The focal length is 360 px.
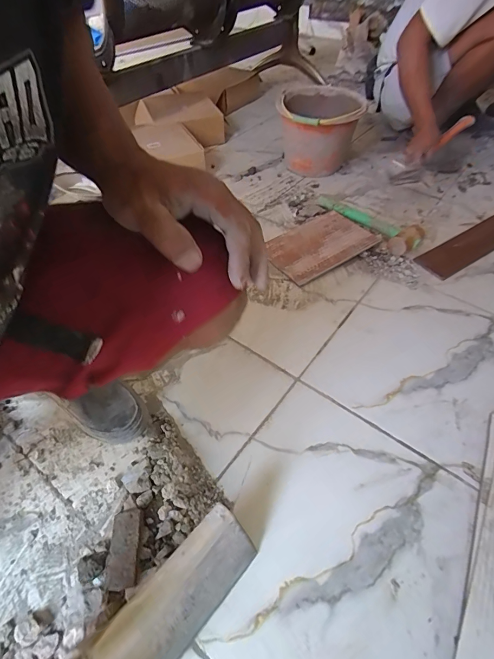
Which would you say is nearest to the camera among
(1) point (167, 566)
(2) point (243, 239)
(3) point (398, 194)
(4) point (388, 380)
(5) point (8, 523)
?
(2) point (243, 239)

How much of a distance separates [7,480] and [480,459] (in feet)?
2.505

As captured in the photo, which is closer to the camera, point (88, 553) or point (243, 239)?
point (243, 239)

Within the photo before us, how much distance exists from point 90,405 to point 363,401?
1.570ft

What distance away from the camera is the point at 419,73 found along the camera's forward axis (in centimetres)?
109.4

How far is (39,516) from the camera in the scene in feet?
1.797

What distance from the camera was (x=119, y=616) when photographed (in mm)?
361

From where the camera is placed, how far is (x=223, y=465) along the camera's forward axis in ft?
1.963

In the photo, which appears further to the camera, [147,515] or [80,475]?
[80,475]

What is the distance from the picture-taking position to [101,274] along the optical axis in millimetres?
277

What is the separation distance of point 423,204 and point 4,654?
1.388 m

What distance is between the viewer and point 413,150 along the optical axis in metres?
1.112

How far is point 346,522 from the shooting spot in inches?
21.00

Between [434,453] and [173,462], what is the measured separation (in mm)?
428

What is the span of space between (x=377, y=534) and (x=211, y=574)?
245mm

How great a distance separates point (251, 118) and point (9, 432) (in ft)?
5.446

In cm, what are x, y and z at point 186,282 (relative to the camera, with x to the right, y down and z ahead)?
(-4.8, -3.7, 28.1)

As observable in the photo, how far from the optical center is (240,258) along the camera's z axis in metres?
0.276

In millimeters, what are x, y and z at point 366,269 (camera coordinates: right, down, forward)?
(309, -154, 926)

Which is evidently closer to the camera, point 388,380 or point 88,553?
point 88,553

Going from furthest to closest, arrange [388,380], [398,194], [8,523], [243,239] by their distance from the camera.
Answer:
[398,194] → [388,380] → [8,523] → [243,239]

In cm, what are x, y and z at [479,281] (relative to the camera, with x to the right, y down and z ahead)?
(57.0, -11.8, 88.5)

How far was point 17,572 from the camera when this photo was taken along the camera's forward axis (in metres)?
0.501
